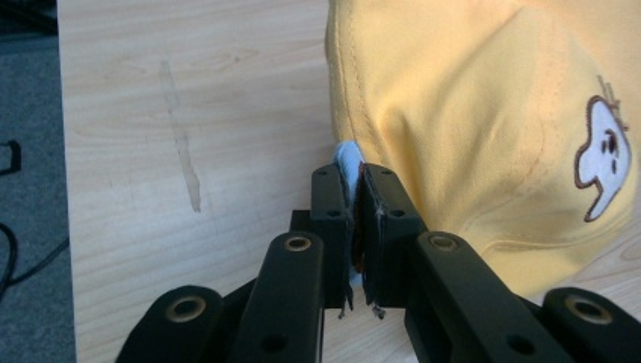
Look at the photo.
camera range gap point (43,265) over point (371,230) (m) = 0.686
point (88,233) distance to camera (m) = 0.214
point (357,295) camera range (m) = 0.213
further back: point (210,164) or point (451,242) = point (210,164)
dist point (371,230) to point (43,265) (m) = 0.978
